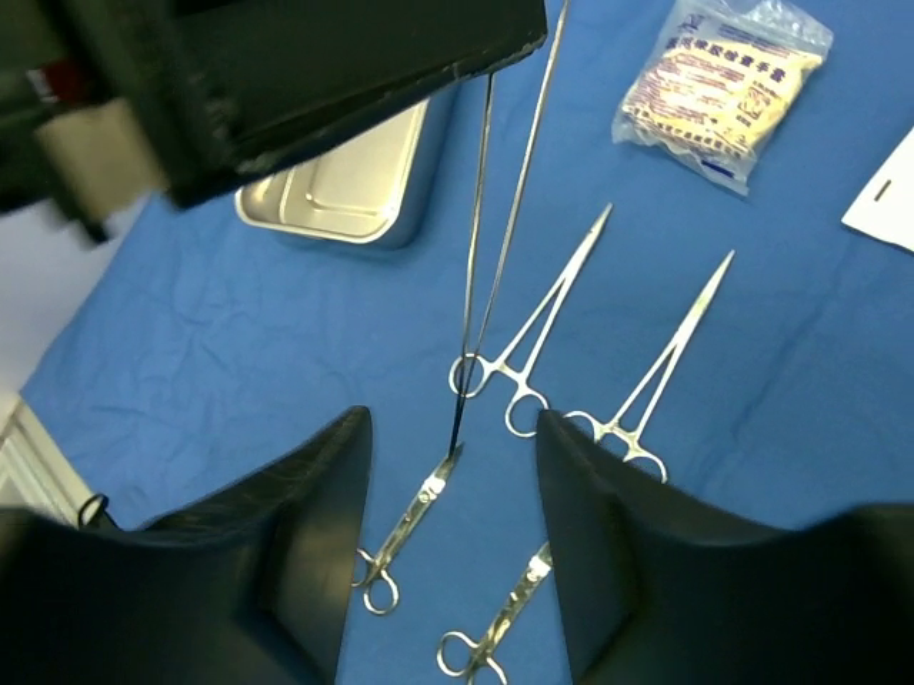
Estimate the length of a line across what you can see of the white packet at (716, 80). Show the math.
Real span: about 8.8 cm
Opposite edges: (655, 48), (783, 115)
Span in pixels = sqrt((783 - 655)^2 + (115 - 48)^2) = 144 px
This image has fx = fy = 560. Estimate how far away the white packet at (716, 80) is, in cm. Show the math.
Depth = focal length * real span / span in pixels = 560 * 8.8 / 144 = 34.2 cm
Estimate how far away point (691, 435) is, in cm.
32.2
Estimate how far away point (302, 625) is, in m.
0.08
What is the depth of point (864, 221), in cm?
29.8
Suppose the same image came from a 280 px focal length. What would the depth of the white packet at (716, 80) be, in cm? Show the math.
Depth = focal length * real span / span in pixels = 280 * 8.8 / 144 = 17.1 cm
